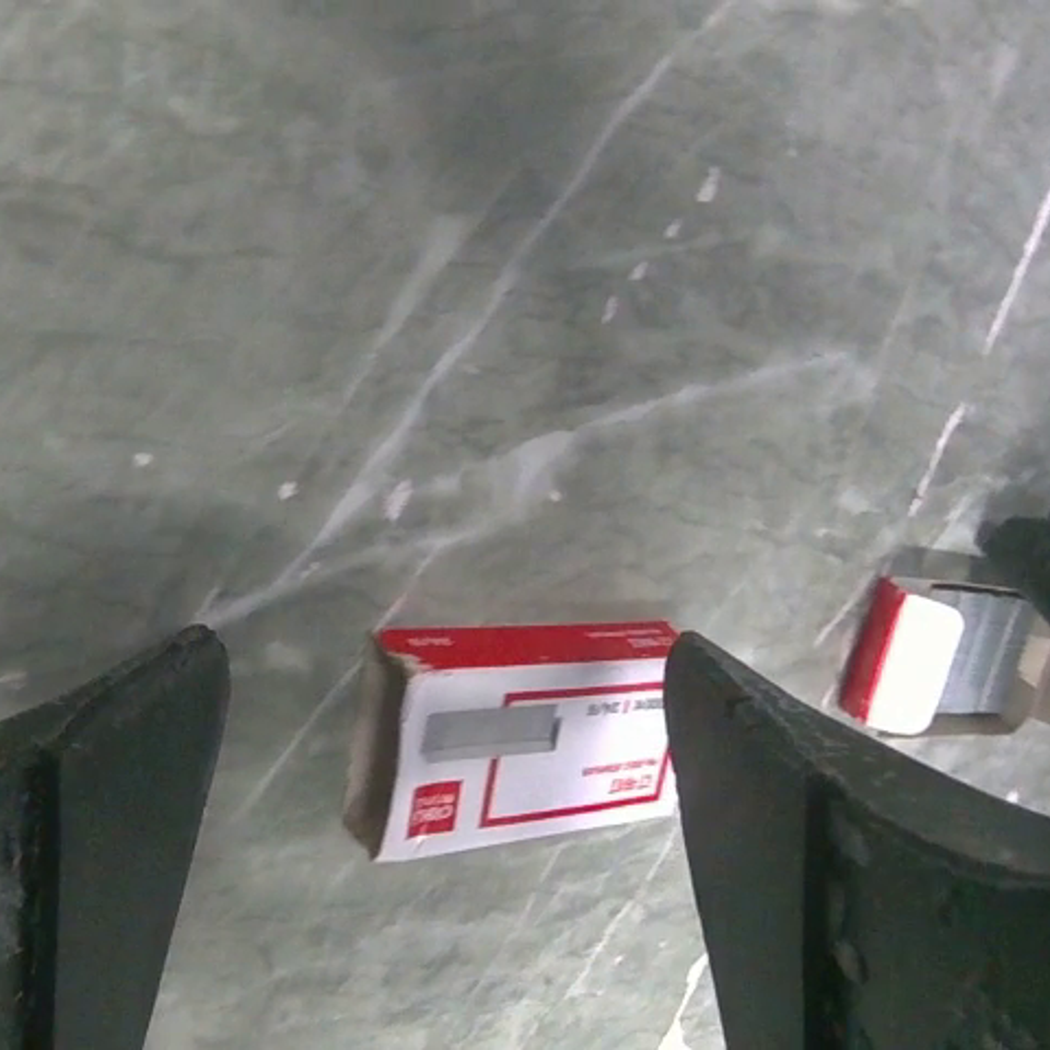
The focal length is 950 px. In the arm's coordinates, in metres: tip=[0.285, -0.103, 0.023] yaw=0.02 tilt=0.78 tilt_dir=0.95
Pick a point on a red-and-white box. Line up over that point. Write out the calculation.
Red-and-white box: pixel (523, 733)
Going straight down, the gripper lands at: (383, 601)
Gap right in the image ≈ 0.021 m
Gap up in the image ≈ -0.024 m
Image right, in the arm's axes = (cos(yaw), sin(yaw)) = (cos(0.02), sin(0.02)) = (1.000, 0.020)
Image up, in the arm's axes = (-sin(yaw), cos(yaw)) = (-0.020, 1.000)
Move = gap right × image right + gap up × image up = 0.021 × (1.000, 0.020) + (-0.024) × (-0.020, 1.000) = (0.021, -0.024) m
New position = tip + move = (0.285, -0.103) + (0.021, -0.024) = (0.306, -0.127) m
Distance to move = √(0.021² + (-0.024)²) = 0.032 m
Lined up before the move (within 0.02 m)? 0.032 ≥ 0.02, so no
